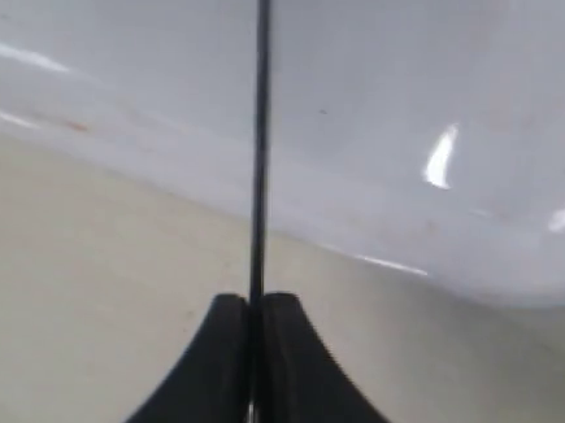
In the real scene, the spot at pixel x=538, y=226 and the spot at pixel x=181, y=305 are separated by 9.4 centimeters, point to point.
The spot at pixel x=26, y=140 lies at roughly 16.4 centimeters from the camera.
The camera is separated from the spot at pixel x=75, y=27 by 14.4 centimeters.
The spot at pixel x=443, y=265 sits 15.2 centimeters from the camera.
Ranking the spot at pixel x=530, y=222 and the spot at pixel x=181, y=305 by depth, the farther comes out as the spot at pixel x=181, y=305.
